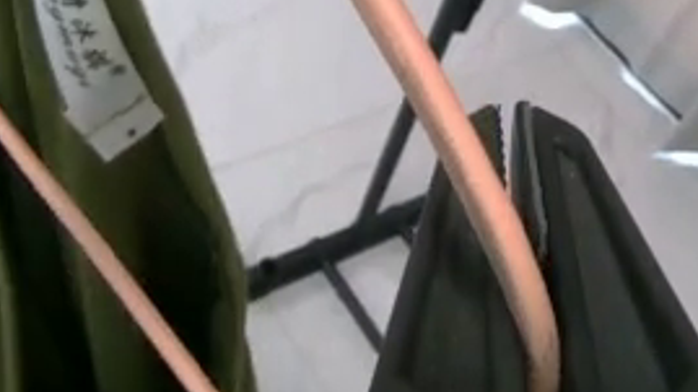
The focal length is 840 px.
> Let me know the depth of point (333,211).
About 131.6 centimetres.
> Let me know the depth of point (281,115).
About 140.2 centimetres.
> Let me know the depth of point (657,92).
About 159.3 centimetres.
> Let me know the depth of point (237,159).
About 133.4 centimetres.
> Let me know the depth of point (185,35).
About 145.9 centimetres.
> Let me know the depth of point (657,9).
About 152.9 centimetres.
